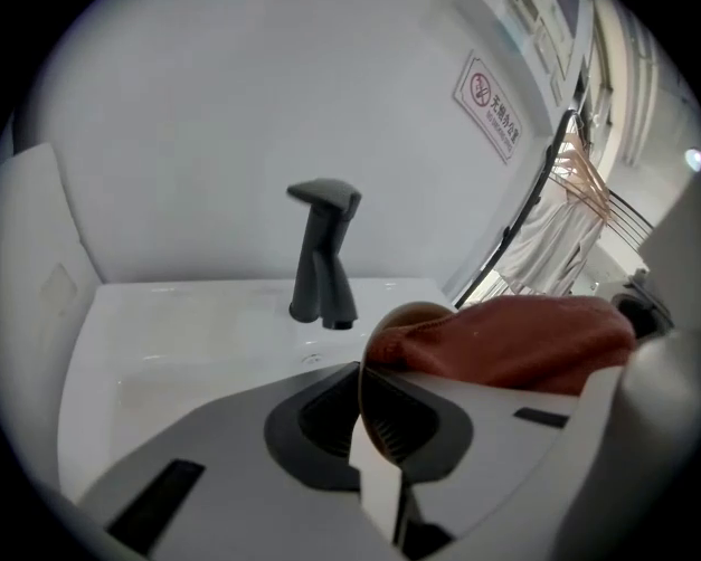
Query: What's the z-distance of the dark faucet near [322, 259] from the camera in centimeters? Format: JSON
Result: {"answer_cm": 15.0}
Query: How far away does the spot at [233, 269] sit from the point where this was shot in centimeters? Format: JSON
Result: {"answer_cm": 24.0}
Query: Depth-wise, the spot at [287, 143] or the spot at [311, 203]: which comes first? Format: JSON
Result: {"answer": "spot at [311, 203]"}
Query: Tell me the distance between the camera and the spot at [328, 263]. Give it in centimeters. Format: JSON
Result: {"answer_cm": 14.9}
Query: Is the spot at [295, 294] less than 13 centimeters out from the lens? Format: JSON
Result: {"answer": false}
Query: So how far away from us is the spot at [270, 374] in this picture in centimeters? Format: JSON
Result: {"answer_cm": 19.0}
